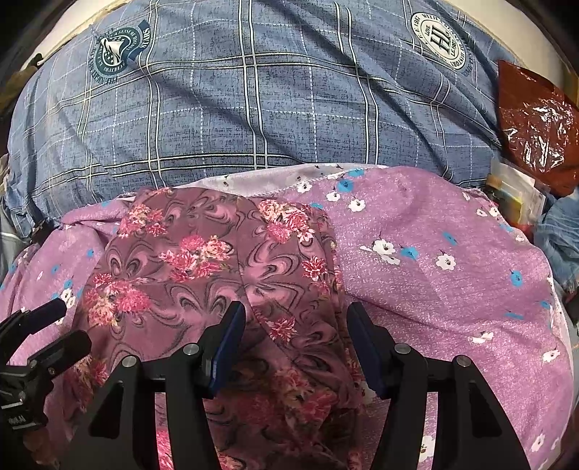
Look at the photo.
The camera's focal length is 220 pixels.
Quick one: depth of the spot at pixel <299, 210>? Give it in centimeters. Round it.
Roughly 21 cm
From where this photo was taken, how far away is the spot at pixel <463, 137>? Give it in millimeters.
Roughly 263 mm
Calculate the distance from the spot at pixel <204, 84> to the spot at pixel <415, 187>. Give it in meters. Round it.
Roughly 0.29 m
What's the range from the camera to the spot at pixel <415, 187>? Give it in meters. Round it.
Roughly 0.24 m
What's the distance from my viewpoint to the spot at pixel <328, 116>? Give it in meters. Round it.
Roughly 0.25 m
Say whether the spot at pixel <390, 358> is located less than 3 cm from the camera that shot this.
No
